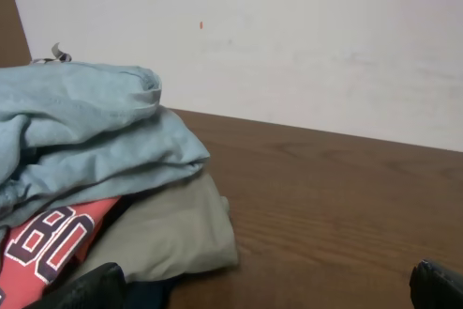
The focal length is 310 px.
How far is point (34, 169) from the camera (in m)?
0.188
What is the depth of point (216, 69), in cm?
58.0
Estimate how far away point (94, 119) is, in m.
0.211
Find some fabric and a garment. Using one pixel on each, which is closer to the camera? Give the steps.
Fabric: at (168, 239), depth ~ 23.7 cm
Garment: at (52, 239), depth ~ 18.8 cm
Depths: 18.8 < 23.7
Closer: garment
